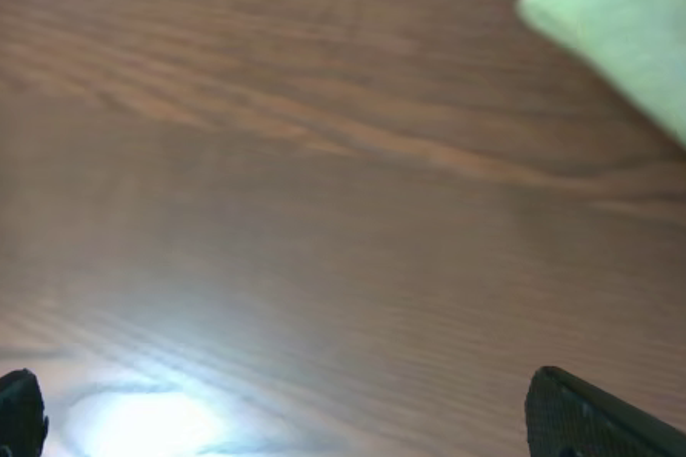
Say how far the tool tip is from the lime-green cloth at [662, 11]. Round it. Close to 0.34 m.
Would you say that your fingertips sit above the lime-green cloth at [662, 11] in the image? No.
